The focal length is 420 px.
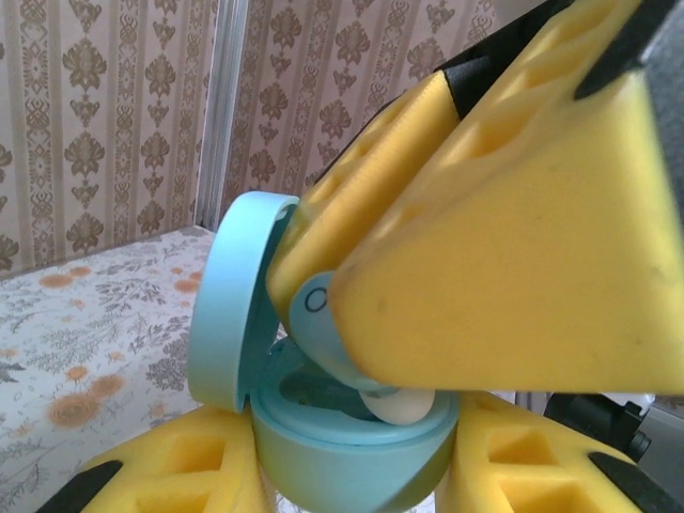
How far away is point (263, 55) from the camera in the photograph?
821mm

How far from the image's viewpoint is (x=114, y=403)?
43.7cm

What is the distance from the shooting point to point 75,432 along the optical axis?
395mm

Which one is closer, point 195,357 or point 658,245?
point 658,245

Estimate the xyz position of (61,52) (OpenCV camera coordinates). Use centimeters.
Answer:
(-39.9, -28.7, 57.8)

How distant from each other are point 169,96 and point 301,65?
0.26 m

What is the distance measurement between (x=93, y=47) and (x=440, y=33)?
542 millimetres

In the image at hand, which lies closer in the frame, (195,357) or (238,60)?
(195,357)

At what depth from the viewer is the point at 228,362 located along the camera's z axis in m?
0.06

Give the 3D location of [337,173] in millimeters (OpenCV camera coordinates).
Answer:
(-2, -18, 91)

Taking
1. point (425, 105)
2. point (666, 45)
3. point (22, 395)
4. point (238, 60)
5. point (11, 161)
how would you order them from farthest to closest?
point (238, 60)
point (11, 161)
point (22, 395)
point (425, 105)
point (666, 45)

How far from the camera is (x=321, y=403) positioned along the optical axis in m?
0.07

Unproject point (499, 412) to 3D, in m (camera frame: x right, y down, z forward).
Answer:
(0.028, 0.028, 0.075)

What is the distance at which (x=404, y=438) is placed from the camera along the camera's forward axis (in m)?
0.06

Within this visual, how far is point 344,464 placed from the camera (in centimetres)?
6.2

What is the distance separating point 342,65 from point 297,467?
2.622 ft

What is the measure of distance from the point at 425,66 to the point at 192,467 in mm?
752

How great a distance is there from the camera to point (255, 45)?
82.1 centimetres

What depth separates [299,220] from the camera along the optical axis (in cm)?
8.3

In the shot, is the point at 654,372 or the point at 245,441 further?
the point at 245,441

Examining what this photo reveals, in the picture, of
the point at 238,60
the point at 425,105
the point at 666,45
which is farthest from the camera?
the point at 238,60

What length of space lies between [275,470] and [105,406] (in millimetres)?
451

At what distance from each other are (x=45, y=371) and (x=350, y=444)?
20.50 inches
